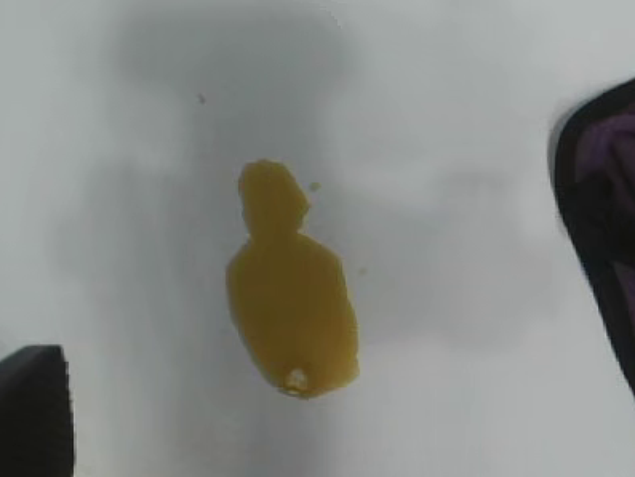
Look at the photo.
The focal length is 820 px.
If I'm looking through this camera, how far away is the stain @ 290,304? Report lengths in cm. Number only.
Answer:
29.4
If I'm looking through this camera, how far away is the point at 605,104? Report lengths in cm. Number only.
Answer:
26.1
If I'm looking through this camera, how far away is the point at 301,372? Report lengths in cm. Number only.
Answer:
29.2
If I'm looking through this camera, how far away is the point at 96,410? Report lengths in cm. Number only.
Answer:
32.1
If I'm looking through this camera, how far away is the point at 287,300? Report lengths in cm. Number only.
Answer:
29.4
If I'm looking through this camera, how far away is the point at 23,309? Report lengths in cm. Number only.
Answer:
33.7
